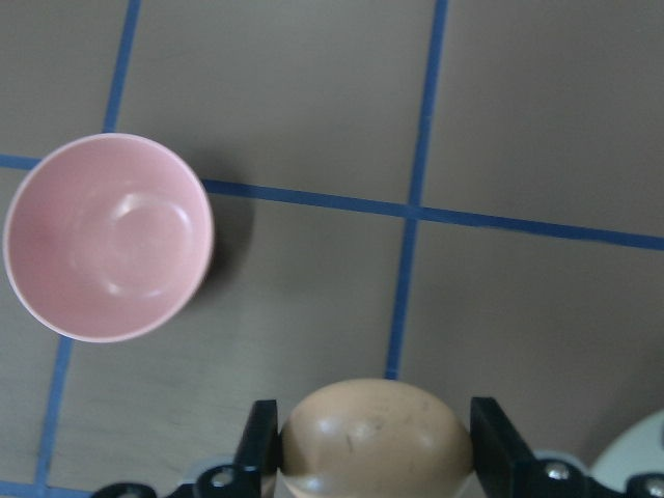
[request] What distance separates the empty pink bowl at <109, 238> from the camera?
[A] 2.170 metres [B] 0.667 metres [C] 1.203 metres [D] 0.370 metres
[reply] [D] 0.370 metres
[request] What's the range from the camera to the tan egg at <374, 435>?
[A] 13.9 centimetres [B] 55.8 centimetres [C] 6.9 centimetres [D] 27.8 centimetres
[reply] [A] 13.9 centimetres
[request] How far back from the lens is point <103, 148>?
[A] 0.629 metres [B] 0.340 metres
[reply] [B] 0.340 metres
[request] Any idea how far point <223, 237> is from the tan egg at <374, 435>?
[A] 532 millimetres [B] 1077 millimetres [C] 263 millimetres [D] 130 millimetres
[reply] [C] 263 millimetres
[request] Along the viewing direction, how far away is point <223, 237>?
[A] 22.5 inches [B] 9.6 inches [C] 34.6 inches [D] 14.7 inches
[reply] [D] 14.7 inches
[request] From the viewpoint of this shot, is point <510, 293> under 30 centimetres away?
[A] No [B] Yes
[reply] [A] No
